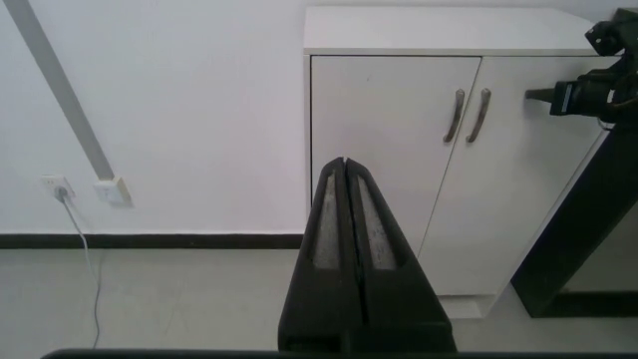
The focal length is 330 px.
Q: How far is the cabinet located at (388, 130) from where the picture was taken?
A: 19.2 in
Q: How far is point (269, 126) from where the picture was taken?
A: 30.6 in
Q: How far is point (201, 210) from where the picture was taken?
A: 37.6 in
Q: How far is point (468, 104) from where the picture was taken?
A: 18.5 in
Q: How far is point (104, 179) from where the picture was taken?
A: 33.6 in
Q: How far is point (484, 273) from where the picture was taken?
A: 29.4 in
